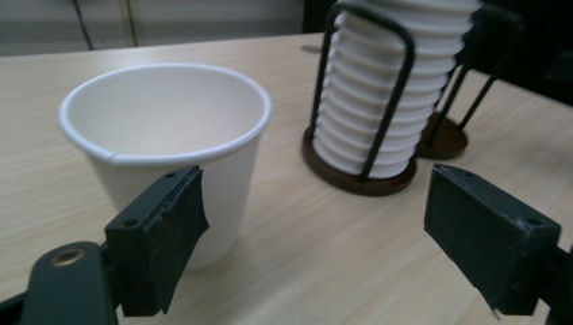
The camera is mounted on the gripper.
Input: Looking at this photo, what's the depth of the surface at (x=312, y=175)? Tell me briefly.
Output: The surface at (x=312, y=175) is at a depth of 25.2 cm.
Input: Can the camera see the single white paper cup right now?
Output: Yes.
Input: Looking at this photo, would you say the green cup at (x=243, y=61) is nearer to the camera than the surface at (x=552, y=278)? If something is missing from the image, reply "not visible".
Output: not visible
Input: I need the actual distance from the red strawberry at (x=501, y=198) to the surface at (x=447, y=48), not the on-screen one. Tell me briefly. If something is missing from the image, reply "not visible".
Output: not visible
